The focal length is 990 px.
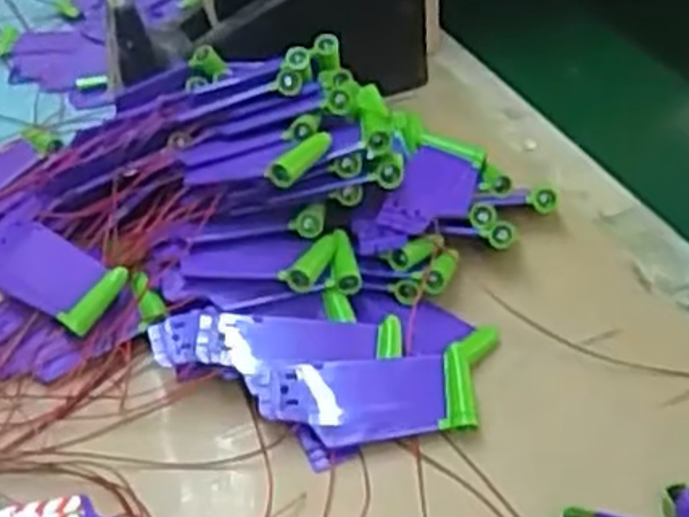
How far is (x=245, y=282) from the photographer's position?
1.464 ft

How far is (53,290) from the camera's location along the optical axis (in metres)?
0.475

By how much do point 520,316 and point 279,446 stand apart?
0.416 ft

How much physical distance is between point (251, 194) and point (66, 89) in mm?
254

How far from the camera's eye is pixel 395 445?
1.353 ft

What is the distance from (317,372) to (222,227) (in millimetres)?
95

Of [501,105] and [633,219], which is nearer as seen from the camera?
[633,219]

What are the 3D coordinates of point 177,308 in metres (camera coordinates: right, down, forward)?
(-0.076, 0.023, 0.453)

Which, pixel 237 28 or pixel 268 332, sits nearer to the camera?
pixel 268 332

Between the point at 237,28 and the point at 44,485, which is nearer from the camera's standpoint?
the point at 44,485

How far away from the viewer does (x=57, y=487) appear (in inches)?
16.21

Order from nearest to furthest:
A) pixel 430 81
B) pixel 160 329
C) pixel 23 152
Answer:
pixel 160 329
pixel 23 152
pixel 430 81

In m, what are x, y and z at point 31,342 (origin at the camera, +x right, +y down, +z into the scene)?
(-0.148, 0.040, 0.466)

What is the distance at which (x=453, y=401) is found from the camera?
1.345 feet

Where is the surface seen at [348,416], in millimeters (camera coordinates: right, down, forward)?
(2, 66, 411)

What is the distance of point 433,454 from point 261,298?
0.105 m

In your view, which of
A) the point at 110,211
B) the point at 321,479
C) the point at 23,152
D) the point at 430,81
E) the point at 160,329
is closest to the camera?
the point at 321,479

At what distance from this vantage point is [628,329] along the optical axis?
17.74 inches

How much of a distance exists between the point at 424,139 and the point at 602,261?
0.370ft

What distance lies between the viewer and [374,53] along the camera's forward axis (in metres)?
0.612

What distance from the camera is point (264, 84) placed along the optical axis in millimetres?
501

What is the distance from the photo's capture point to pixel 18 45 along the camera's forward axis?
0.695 meters

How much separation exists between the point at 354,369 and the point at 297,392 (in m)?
0.026
